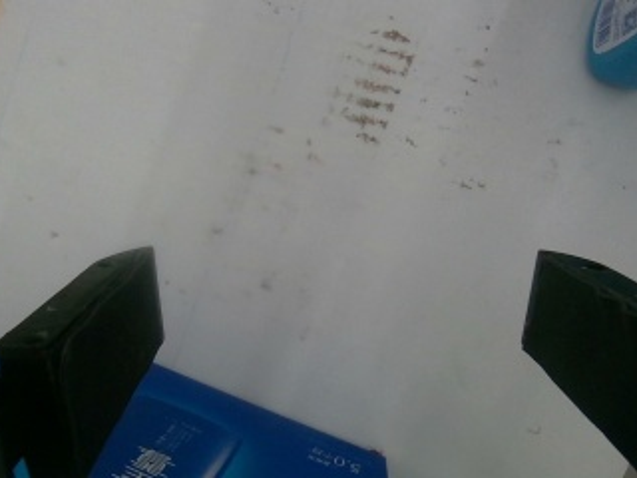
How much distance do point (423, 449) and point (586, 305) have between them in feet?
0.82

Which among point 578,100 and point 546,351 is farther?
point 578,100

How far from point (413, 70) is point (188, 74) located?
14.8 cm

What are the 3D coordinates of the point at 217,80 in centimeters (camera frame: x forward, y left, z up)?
(28.5, 6.7, 10.5)

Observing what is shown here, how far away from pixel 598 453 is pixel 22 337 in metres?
0.34

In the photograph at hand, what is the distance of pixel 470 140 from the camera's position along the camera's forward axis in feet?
0.91

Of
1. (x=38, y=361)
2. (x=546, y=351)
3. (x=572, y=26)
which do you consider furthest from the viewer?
(x=572, y=26)

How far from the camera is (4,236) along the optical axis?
0.982ft

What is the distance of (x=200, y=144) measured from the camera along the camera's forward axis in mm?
287

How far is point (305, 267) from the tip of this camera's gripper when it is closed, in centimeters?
17.4

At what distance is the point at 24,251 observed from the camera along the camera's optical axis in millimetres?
299

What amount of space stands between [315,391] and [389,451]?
2.47 inches

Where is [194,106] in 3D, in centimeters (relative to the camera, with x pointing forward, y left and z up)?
(28.6, 8.4, 8.9)

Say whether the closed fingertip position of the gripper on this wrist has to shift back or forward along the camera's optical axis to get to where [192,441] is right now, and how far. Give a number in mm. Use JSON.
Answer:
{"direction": "forward", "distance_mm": 116}

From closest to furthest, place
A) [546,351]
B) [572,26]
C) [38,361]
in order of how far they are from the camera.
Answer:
[38,361] → [546,351] → [572,26]

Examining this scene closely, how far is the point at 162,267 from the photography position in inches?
11.54

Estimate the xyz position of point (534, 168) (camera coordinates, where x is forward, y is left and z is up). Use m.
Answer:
(0.275, -0.135, 0.044)

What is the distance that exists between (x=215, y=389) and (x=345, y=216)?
148 millimetres

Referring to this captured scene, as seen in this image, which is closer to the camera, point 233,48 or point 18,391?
point 18,391

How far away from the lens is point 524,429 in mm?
284

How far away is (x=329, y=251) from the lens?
285mm

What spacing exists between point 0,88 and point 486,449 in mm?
414

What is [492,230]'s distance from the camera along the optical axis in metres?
0.28

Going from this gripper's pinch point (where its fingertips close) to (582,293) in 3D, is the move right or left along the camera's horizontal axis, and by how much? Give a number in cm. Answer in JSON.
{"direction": "right", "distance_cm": 4.1}

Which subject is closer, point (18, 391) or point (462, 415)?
point (18, 391)

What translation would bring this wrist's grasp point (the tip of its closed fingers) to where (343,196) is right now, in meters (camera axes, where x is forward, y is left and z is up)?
(0.169, -0.011, 0.035)

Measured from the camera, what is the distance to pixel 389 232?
28.2 cm
